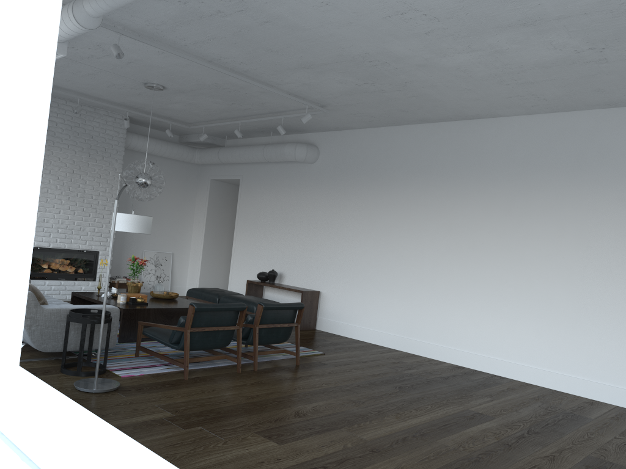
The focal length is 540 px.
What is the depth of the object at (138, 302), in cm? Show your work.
Edge pixels: (127, 302), (147, 304)
True span ≈ 25.4 cm
Span in pixels = √((147 − 127)² + (304 − 302)²) = 20 px
Depth = focal length × true span / span in pixels = 540 × 25.4 / 20 = 685.8 cm
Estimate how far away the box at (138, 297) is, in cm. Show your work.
Edge pixels: (127, 298), (147, 298)
True span ≈ 25.0 cm
Span in pixels = 147 − 127 = 20 px
Depth = focal length × true span / span in pixels = 540 × 25.0 / 20 = 675.0 cm
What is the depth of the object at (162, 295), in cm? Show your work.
Edge pixels: (150, 294), (178, 296)
True span ≈ 39.1 cm
Span in pixels = √((178 − 150)² + (296 − 294)²) = 28 px
Depth = focal length × true span / span in pixels = 540 × 39.1 / 28 = 754.1 cm
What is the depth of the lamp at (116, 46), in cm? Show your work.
Edge pixels: (119, 33), (123, 58)
True span ≈ 23.0 cm
Span in pixels = √((123 − 119)² + (58 − 33)²) = 25 px
Depth = focal length × true span / span in pixels = 540 × 23.0 / 25 = 496.8 cm
